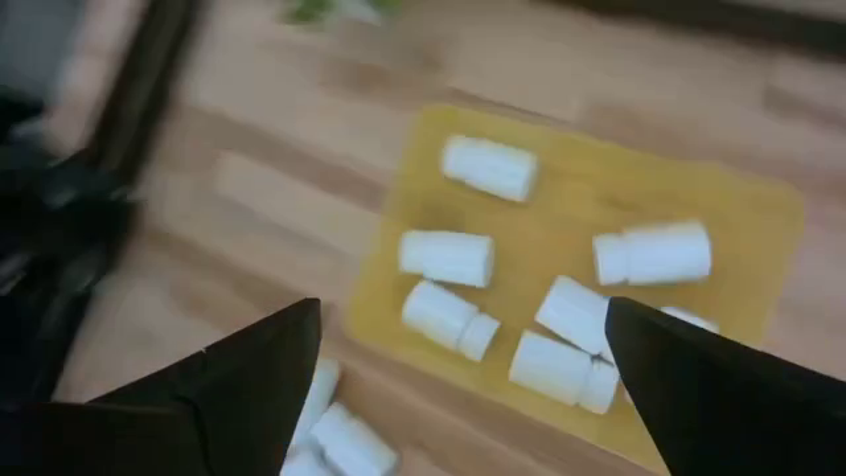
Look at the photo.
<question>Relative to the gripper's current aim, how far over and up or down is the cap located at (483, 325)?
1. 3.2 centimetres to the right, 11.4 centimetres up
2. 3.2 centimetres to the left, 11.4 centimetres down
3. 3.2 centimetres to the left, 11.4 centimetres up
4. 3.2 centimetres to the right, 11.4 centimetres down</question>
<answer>4. 3.2 centimetres to the right, 11.4 centimetres down</answer>
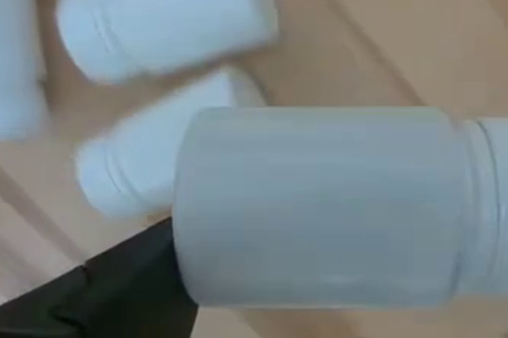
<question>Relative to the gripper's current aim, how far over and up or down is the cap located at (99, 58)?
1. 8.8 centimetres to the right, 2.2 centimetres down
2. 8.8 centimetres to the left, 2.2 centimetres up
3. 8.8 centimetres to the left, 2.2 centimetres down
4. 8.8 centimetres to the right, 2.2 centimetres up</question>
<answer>2. 8.8 centimetres to the left, 2.2 centimetres up</answer>
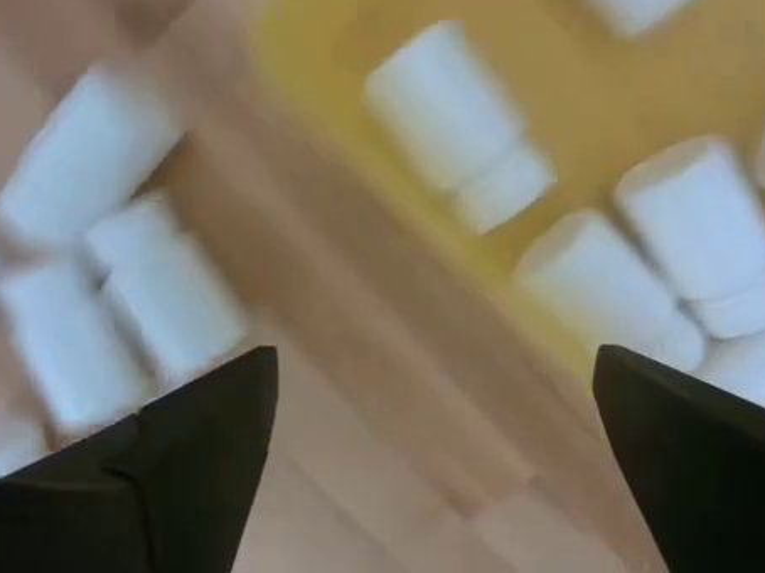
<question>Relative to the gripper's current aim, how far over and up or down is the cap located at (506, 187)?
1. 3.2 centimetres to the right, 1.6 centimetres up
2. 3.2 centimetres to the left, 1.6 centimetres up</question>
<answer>1. 3.2 centimetres to the right, 1.6 centimetres up</answer>
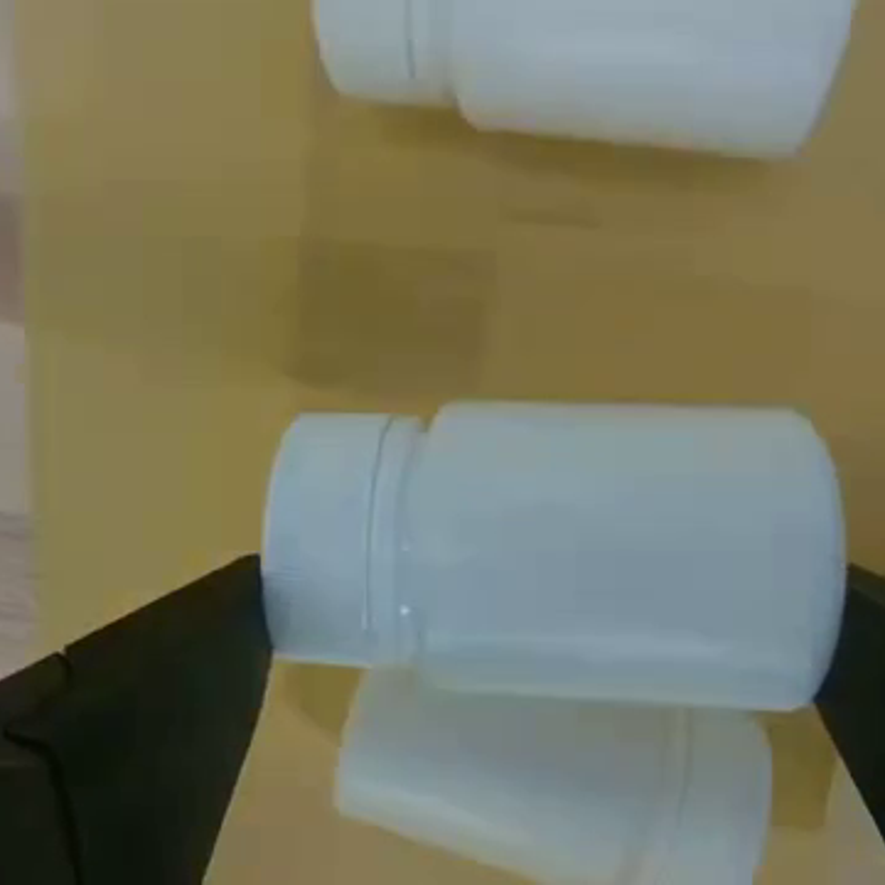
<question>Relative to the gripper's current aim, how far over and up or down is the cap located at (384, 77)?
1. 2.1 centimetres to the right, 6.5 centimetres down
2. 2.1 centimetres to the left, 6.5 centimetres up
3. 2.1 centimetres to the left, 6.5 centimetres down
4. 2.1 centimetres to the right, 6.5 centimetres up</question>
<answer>2. 2.1 centimetres to the left, 6.5 centimetres up</answer>
